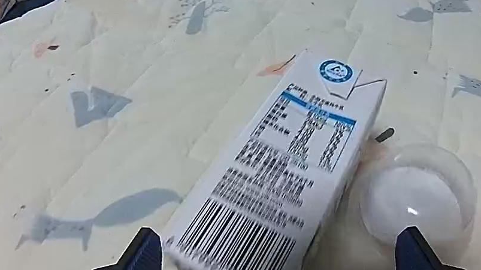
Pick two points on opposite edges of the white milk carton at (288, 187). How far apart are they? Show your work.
Real size ~ 4.3 cm
Edge pixels: (220, 154), (334, 210)
Size in the image = sqrt((334 - 220)**2 + (210 - 154)**2) = 127 px
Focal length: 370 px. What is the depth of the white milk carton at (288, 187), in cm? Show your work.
Depth = focal length * real size / size in the image = 370 * 4.3 / 127 = 12.5 cm
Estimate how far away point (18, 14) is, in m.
1.009
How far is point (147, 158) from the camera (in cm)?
20.8
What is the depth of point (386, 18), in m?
0.290
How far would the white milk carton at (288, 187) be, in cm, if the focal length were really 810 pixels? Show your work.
Depth = focal length * real size / size in the image = 810 * 4.3 / 127 = 27.4 cm
